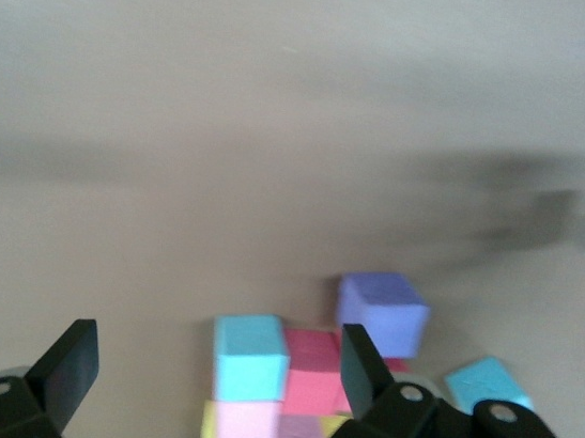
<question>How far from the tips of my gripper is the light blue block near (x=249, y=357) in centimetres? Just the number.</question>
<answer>24.5</answer>
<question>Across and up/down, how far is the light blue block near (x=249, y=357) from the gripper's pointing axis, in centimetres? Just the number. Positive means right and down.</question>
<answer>1.3, 11.6</answer>
